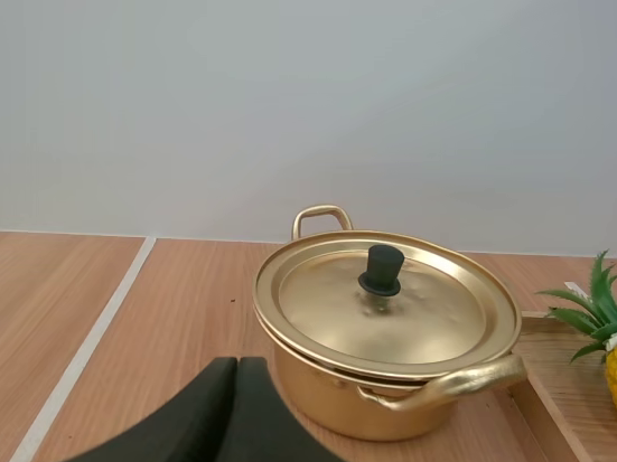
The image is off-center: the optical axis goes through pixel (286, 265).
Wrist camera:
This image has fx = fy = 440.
What is the position of the small black knob expressed in the camera frame? Axes: x right, y down, z forward. Answer in centimeters. (5.9, 0.3, 27.2)
